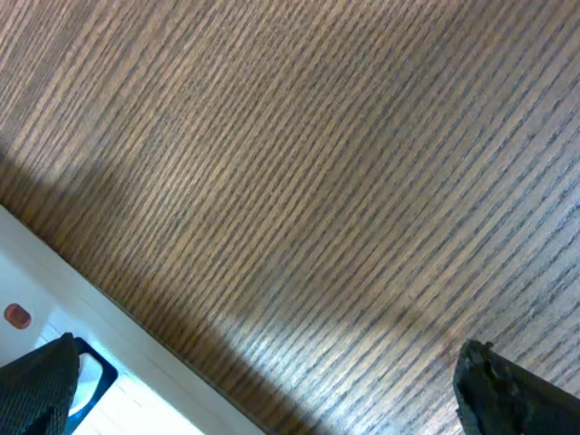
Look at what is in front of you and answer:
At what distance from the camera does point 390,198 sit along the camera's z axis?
10.2 centimetres

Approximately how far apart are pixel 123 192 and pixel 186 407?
0.062 metres

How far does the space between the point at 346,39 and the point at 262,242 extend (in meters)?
0.057

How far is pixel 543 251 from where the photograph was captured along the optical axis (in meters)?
0.098

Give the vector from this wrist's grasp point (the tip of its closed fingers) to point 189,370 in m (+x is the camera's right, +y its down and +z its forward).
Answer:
(-0.024, 0.010, 0.018)

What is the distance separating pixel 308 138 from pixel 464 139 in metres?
0.038

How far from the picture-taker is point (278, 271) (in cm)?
10.8

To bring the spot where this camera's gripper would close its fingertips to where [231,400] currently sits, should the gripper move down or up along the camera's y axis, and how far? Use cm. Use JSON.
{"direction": "down", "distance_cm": 1.9}

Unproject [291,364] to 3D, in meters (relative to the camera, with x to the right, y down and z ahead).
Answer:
(0.000, 0.041, 0.110)

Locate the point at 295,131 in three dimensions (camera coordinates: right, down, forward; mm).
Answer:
(1, -23, 104)

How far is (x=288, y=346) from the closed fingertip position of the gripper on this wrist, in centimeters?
1.6

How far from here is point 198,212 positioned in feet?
0.361

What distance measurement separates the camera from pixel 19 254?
104 mm

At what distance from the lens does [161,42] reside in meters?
0.107

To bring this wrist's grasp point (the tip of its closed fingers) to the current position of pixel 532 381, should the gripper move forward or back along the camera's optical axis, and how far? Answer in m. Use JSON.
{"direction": "back", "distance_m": 0.020}

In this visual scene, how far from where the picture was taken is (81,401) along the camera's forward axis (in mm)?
96

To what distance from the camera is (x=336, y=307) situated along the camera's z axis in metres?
0.107

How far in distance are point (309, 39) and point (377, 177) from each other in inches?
1.56

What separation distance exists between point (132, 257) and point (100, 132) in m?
0.038

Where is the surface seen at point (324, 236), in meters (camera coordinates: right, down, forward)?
(0.009, 0.005, 0.105)

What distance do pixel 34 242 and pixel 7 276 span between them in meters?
0.016

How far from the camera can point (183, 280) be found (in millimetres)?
113
